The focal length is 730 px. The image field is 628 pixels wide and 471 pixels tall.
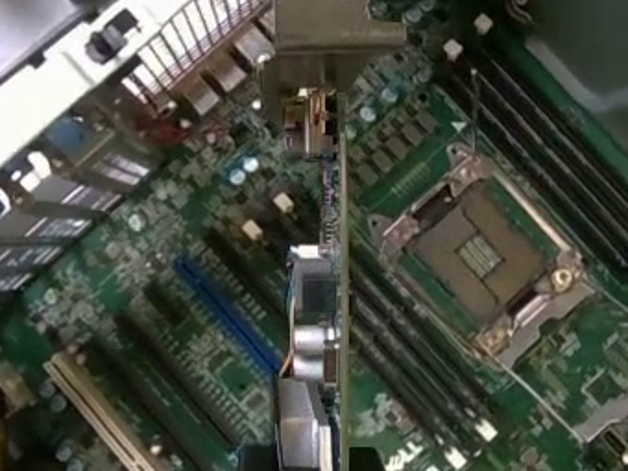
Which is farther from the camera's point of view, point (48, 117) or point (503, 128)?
point (503, 128)

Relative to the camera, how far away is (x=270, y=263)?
1.229 feet

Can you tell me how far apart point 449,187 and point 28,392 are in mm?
240

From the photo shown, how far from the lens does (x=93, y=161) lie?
0.900 ft

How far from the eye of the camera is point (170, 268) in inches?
14.72

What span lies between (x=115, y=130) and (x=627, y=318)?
0.883 ft

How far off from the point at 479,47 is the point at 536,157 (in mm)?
64

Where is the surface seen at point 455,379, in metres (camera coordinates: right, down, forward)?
(0.070, 0.072, 0.376)

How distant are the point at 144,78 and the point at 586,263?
0.778 feet

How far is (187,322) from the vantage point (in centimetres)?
37.3

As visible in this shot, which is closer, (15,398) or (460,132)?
(15,398)

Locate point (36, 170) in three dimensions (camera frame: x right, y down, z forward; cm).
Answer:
(-10.3, -2.4, 26.2)

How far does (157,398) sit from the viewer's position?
37.3 cm

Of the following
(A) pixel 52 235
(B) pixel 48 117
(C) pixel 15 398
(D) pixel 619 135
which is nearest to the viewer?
(B) pixel 48 117

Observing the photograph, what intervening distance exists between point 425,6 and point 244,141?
4.58 inches

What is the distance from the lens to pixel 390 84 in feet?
1.25

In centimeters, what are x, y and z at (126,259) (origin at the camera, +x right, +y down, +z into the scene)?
(-9.8, 1.2, 37.4)

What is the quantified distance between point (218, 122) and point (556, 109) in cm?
17.4

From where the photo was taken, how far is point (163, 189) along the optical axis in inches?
14.76

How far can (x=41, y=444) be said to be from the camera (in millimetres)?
371

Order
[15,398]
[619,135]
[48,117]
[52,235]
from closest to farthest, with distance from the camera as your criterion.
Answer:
[48,117], [52,235], [15,398], [619,135]

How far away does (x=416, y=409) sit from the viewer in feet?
1.22

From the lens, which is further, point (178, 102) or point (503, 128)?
point (503, 128)
